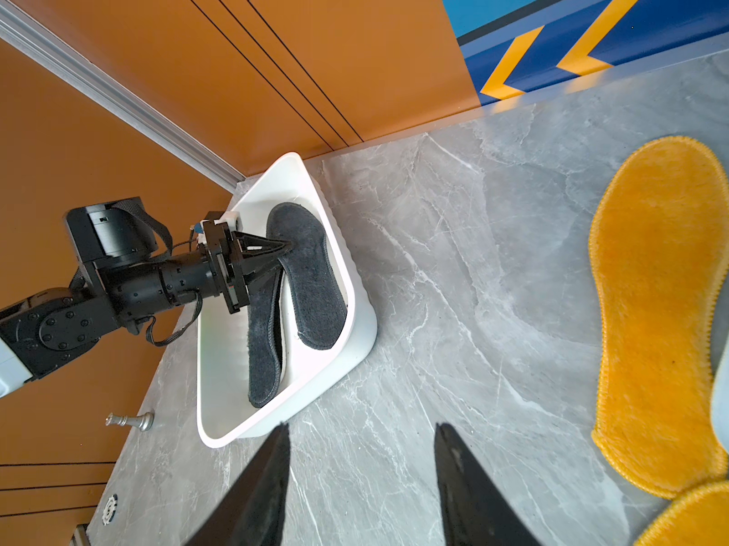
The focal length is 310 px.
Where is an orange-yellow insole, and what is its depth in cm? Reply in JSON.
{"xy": [664, 220], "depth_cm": 23.3}
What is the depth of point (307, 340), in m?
0.373
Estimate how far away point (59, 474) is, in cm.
55.8
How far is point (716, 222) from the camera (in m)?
0.216
